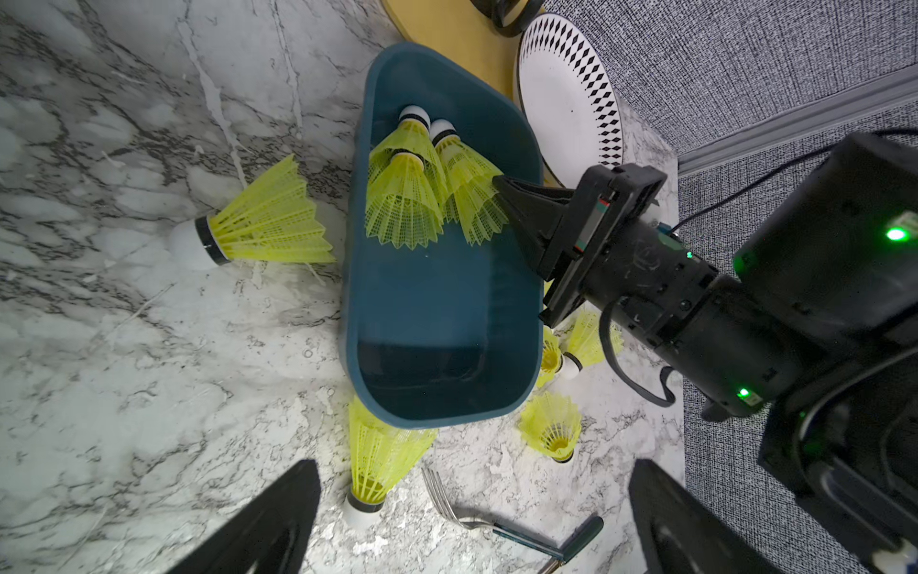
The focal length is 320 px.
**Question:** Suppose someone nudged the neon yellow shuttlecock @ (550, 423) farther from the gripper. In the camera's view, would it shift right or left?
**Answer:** right

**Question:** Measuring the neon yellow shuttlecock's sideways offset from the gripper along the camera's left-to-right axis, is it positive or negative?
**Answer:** positive

